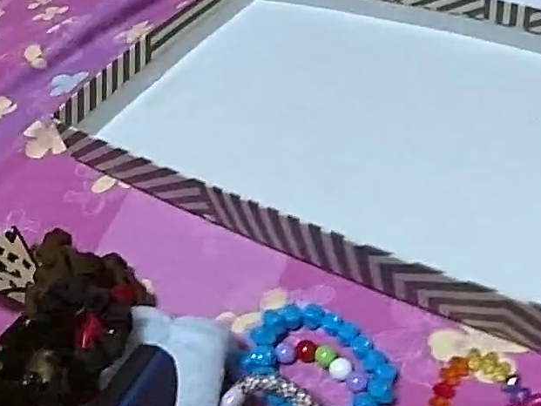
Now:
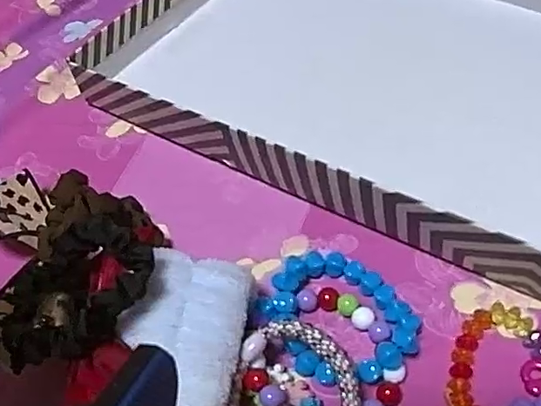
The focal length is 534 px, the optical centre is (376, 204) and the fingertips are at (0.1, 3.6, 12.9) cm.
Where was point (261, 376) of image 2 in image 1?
out of view
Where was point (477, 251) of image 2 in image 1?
[450, 299]
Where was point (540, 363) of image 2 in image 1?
out of view
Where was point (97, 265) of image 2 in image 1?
[80, 323]
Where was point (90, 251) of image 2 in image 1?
[73, 309]
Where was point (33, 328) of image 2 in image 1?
[21, 384]
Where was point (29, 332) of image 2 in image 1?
[17, 388]
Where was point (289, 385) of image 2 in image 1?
out of view
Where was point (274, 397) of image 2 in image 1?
out of view
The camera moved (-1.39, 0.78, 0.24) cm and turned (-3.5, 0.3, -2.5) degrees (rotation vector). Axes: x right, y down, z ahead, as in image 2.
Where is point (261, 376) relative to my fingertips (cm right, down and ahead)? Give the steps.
Match in image 1: out of view, so can't triangulate
Estimated depth ≈ 18.9 cm
Right of the camera ≈ -4.3 cm
Down from the camera ≈ 6.4 cm
Offset = (right, down, depth) - fingertips = (-4.3, 6.4, 18.9) - (0.1, 3.6, 12.9) = (-4.4, 2.8, 6.0) cm
Between the fingers? no
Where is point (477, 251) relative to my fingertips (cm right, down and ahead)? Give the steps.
Match in image 1: (450, 299)
Lens distortion: small
With the camera's turn undone = (450, 299) rotated by (3.5, -0.3, 2.5) degrees = (443, 269)
Parallax in x = 443 - 477 = -34 px
Pixels from centre = 443 - 376 = 67 px
Depth = (focal length × move right - pixels from centre × move ahead) / parallax = (534 × (-1.39) - 67 × 0.24) / (-34) = (-742.26 - 16.08) / (-34) = -758.34 / (-34) = 22.3 cm
Right of the camera = (x - centre x) × depth / focal length = (477 - 376) × 22.3 / 534 = 4.2 cm
Down from the camera = (y - centre y) × depth / focal length = (251 - 204) × 22.3 / 534 = 2.0 cm
Offset = (right, down, depth) - fingertips = (4.2, 2.0, 22.3) - (0.1, 3.6, 12.9) = (4.1, -1.6, 9.4) cm
Between the fingers? no
